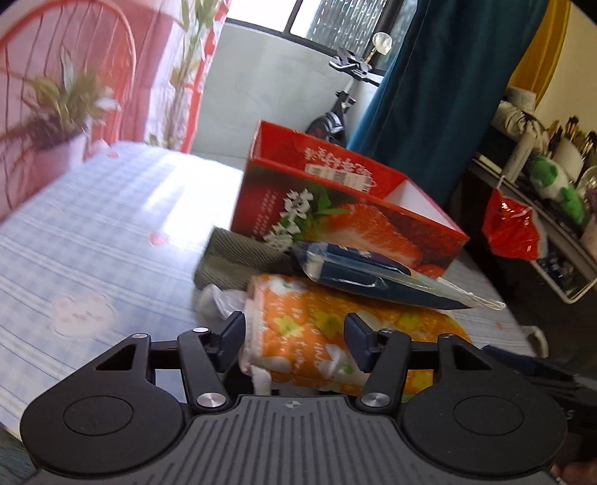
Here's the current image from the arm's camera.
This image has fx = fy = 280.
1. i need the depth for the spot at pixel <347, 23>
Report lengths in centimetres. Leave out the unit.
172.8
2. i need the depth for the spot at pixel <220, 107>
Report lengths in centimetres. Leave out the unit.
179.8
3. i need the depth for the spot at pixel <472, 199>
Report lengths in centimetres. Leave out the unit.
78.9
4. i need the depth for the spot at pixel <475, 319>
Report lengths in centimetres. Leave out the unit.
42.5
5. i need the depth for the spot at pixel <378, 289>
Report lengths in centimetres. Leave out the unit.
18.0
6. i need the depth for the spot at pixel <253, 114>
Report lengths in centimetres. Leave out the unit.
191.2
